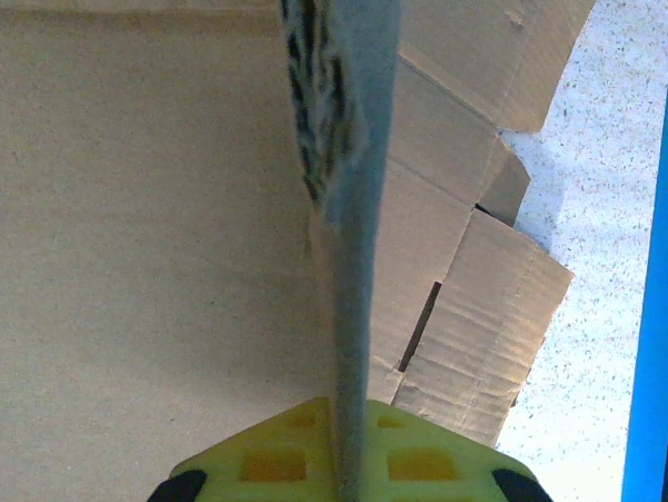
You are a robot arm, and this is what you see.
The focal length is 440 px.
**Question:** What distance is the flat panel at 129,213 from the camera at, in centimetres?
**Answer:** ~20.7 centimetres.

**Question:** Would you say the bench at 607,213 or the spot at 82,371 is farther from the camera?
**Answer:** The bench at 607,213.

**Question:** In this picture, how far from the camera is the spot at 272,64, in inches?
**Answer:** ~9.0 inches.

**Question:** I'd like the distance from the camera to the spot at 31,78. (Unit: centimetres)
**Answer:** ~19.0 centimetres.

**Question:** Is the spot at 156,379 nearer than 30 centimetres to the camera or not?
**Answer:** Yes.

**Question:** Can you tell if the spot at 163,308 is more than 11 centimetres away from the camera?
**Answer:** Yes.

